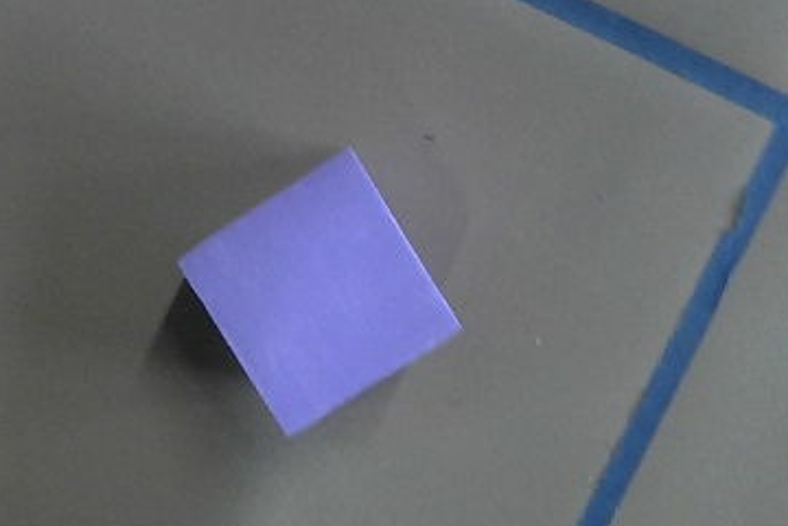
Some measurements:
Width across the purple block, please. Use mm. Number only. -> 58
Give the depth of the purple block relative to the camera. Use mm. Number only. -> 287
